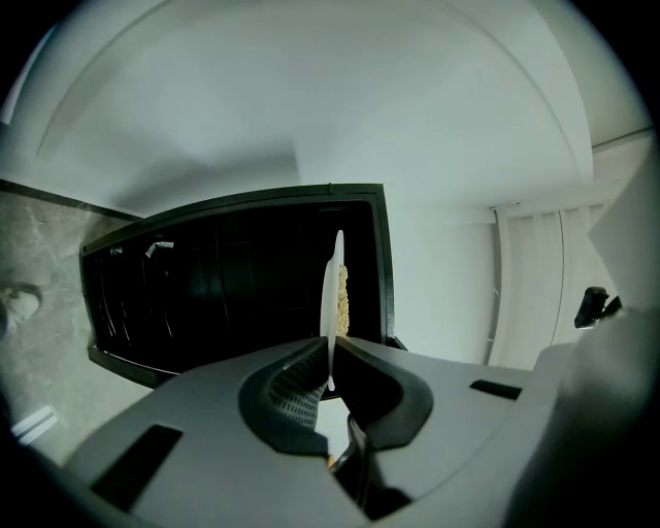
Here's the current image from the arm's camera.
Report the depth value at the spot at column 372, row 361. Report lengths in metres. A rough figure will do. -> 0.07 m
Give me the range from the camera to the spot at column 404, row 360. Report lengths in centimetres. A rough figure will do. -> 7 cm
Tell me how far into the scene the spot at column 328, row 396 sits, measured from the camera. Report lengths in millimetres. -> 232 mm
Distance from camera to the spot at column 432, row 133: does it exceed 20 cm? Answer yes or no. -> yes
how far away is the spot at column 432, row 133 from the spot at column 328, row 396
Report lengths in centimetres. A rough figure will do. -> 63 cm
